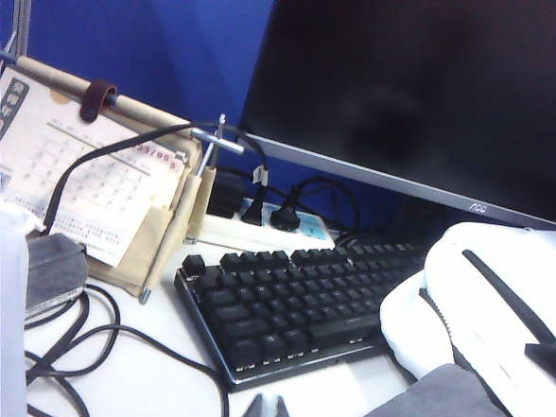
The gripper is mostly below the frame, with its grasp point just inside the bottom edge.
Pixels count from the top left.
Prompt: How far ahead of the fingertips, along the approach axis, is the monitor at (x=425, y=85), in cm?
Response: For the fingertips to be even with the monitor at (x=425, y=85), the arm must advance 39.3 centimetres.

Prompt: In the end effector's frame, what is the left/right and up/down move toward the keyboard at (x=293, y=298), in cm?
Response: In the gripper's frame, pointing the fingers straight at the keyboard at (x=293, y=298) calls for a shift of 0.9 centimetres left and 16.9 centimetres down.

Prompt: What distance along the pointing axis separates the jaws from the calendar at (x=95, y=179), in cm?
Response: The remaining forward travel before the fingers are even with the calendar at (x=95, y=179) is 28.0 centimetres.

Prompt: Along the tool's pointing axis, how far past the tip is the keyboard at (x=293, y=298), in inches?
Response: The approach depth from the fingertips to the keyboard at (x=293, y=298) is about 9.9 inches.

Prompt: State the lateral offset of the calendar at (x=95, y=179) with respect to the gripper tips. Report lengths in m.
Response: To line the gripper up with the calendar at (x=95, y=179), it needs to move 0.180 metres left.

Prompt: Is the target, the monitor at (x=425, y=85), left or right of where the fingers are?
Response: In the photo, the monitor at (x=425, y=85) is found to the right of the gripper.

